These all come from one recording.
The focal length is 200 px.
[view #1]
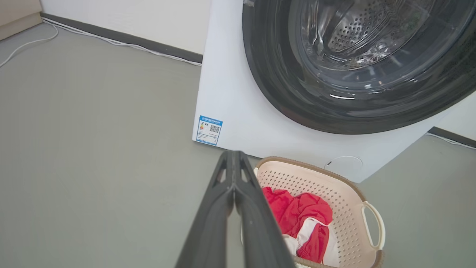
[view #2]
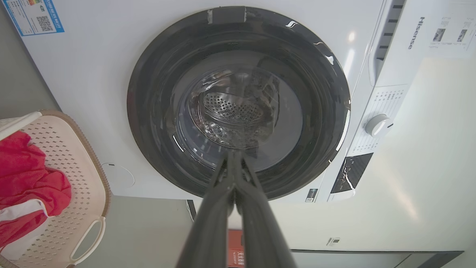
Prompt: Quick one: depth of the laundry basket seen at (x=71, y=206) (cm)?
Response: Roughly 46.2 cm.

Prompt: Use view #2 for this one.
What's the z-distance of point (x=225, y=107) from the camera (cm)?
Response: Roughly 46.6 cm.

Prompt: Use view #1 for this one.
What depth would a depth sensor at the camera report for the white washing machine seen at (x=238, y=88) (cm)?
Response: Roughly 45.8 cm.

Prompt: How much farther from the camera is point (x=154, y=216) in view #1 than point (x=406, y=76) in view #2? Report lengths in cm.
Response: 9.4 cm.

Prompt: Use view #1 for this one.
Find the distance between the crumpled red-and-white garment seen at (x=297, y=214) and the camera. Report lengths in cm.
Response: Roughly 49.7 cm.

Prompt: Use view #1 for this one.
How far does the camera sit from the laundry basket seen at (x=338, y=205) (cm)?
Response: Roughly 53.2 cm.

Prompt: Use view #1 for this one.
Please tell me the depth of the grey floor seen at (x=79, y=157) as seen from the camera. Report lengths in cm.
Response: Roughly 52.1 cm.

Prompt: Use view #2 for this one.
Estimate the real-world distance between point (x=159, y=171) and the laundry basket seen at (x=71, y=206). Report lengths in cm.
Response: Roughly 22.0 cm.

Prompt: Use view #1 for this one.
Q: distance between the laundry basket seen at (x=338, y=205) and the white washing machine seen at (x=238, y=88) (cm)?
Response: Roughly 40.8 cm.

